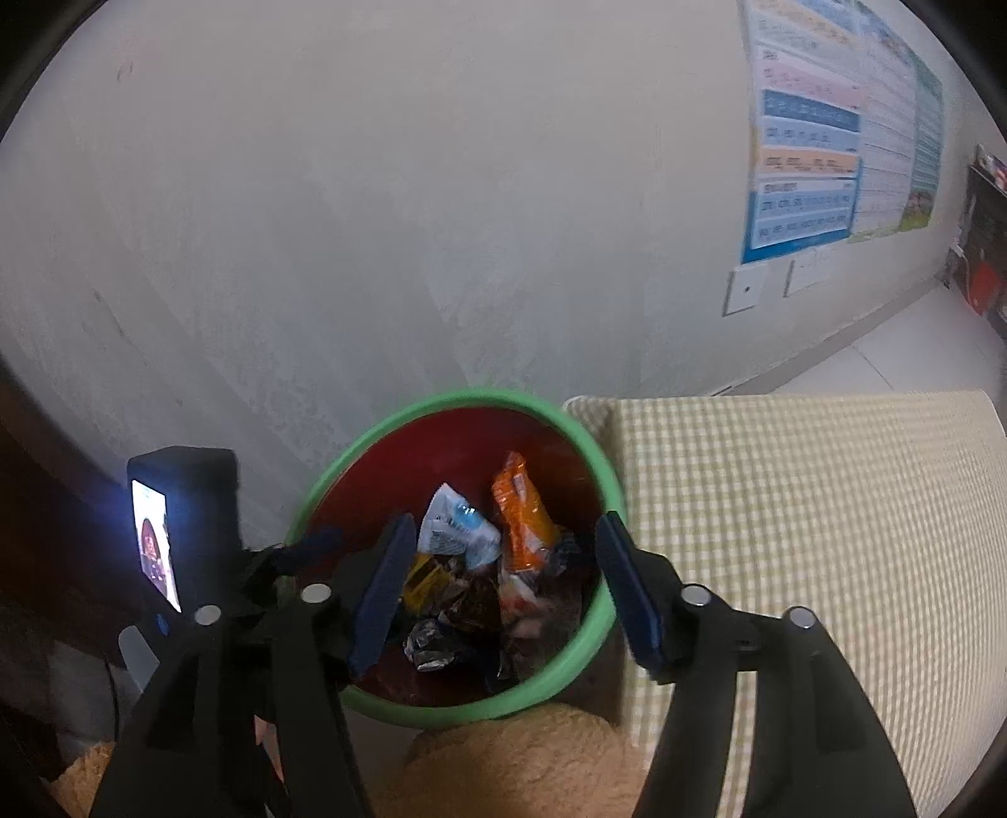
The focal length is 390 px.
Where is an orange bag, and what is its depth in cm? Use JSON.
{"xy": [533, 532], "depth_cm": 31.6}
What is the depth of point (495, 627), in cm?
35.8
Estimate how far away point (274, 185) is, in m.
0.249
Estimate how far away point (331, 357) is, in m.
0.402
